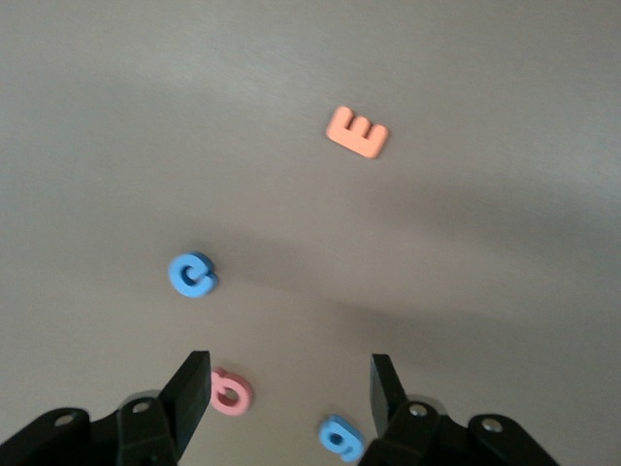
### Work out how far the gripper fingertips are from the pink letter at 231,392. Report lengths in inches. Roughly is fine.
6

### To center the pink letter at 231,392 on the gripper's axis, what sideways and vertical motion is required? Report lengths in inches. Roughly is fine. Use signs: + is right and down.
-2, 3

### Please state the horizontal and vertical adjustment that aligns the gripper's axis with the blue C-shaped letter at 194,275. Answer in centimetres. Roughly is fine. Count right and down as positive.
-7, -3

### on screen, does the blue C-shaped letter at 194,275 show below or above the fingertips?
above

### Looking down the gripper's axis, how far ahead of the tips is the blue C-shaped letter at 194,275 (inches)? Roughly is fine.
4

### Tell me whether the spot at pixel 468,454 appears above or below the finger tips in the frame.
below

